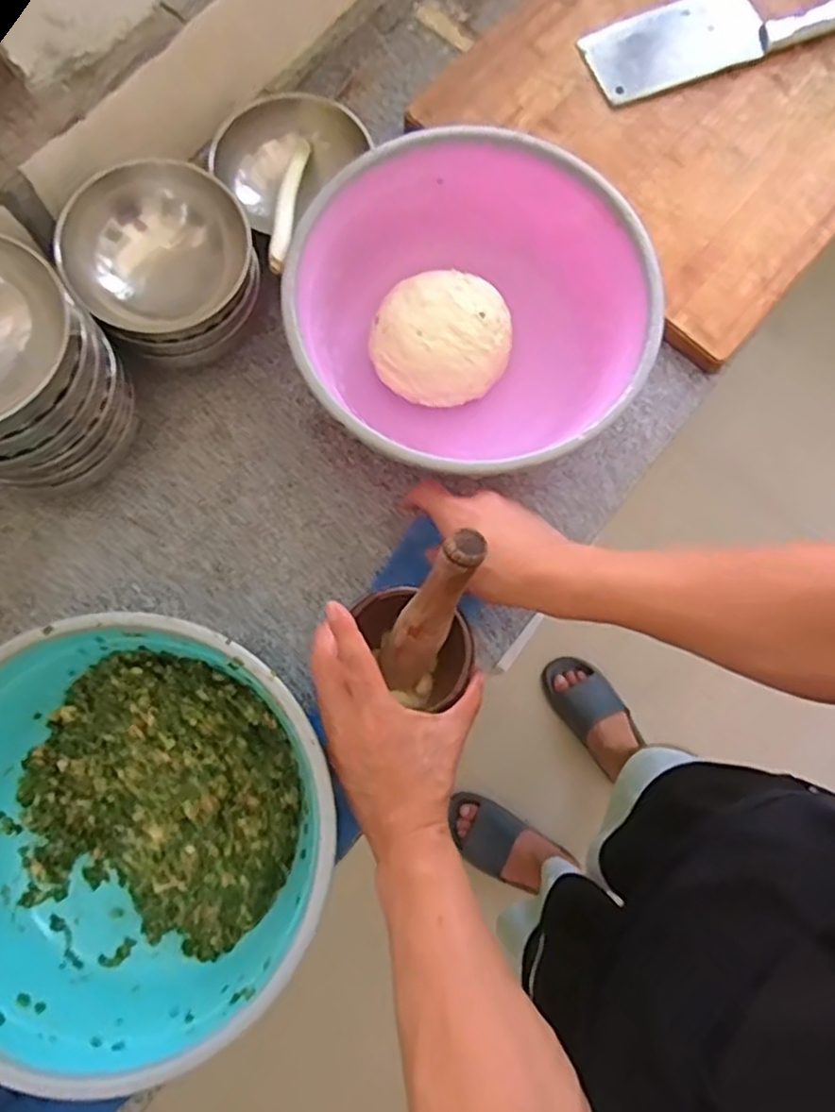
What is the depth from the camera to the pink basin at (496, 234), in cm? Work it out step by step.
Edges: (281, 300), (663, 300)
Real size across the line of sight ≈ 33.0 cm
Apparent size = 663 − 281 = 382 px
Focal length ≈ 700 px
Distance = focal length × real size ÷ apparent size = 700 × 33.0 ÷ 382 = 60.5 cm
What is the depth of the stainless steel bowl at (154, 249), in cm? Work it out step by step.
Edges: (53, 248), (253, 248)
Real size across the line of sight ≈ 16.0 cm
Apparent size = 253 − 53 = 200 px
Distance = focal length × real size ÷ apparent size = 700 × 16.0 ÷ 200 = 56.0 cm
